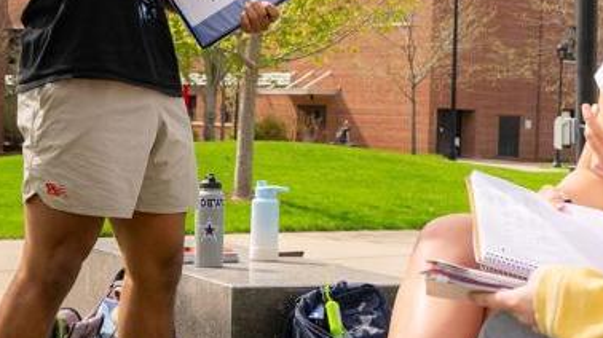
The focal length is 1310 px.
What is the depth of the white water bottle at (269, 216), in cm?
569.9
